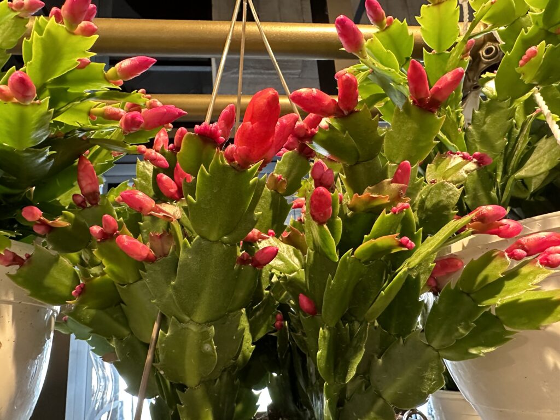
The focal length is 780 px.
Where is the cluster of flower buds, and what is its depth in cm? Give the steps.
Pixel: (260, 131)
Endpoints: (238, 167), (278, 93)
Apparent size = √((278 - 238)² + (167 - 93)²) = 84 px
True size ≈ 3.8 cm
Distance from the camera = focal length · true size / apparent size = 780 · 3.8 / 84 = 35.3 cm
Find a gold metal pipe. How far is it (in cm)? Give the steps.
Pixel: (216, 35)
Endpoints: (18, 48), (479, 41)
Apparent size = √((479 - 18)² + (48 - 41)²) = 461 px
True size ≈ 40.1 cm
Distance from the camera = focal length · true size / apparent size = 780 · 40.1 / 461 = 67.8 cm
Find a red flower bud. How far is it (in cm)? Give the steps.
Pixel: (88, 181)
Endpoints: (82, 156), (94, 205)
Apparent size = √((94 - 82)² + (205 - 156)²) = 50 px
True size ≈ 2.8 cm
Distance from the camera = focal length · true size / apparent size = 780 · 2.8 / 50 = 43.7 cm
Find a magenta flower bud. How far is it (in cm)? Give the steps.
Pixel: (315, 101)
Endpoints: (291, 93), (340, 111)
Apparent size = √((340 - 291)² + (111 - 93)²) = 52 px
True size ≈ 2.7 cm
Distance from the camera = focal length · true size / apparent size = 780 · 2.7 / 52 = 40.5 cm
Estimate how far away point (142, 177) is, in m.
0.461
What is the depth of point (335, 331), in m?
0.407
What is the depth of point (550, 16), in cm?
47.3
